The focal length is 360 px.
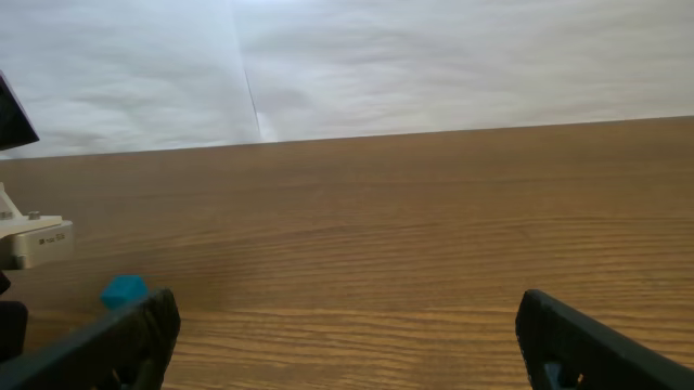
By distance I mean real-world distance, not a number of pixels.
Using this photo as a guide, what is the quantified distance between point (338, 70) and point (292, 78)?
8.0 cm

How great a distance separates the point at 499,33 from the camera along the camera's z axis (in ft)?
1.737

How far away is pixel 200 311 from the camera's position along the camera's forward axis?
0.334 meters

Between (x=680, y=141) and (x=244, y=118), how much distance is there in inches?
26.82

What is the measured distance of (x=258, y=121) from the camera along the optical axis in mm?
645

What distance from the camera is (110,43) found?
1.932 feet

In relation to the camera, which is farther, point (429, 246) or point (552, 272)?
point (429, 246)

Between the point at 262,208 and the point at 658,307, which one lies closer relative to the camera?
the point at 658,307

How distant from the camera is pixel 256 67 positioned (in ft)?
1.936

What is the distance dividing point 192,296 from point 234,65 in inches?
15.80

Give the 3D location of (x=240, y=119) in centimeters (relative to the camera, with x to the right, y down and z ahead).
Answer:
(-19.1, -14.5, 64.6)

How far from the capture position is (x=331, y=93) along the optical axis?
60.4 centimetres

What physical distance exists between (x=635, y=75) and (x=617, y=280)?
1.350ft

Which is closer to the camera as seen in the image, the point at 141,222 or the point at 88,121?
the point at 141,222

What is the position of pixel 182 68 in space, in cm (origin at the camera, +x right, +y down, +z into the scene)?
(-27.7, -22.2, 60.3)

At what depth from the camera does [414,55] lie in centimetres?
55.8

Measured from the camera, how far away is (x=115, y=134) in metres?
0.687

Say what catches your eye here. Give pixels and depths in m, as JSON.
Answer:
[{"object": "blue cube", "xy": [125, 289], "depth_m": 0.332}]
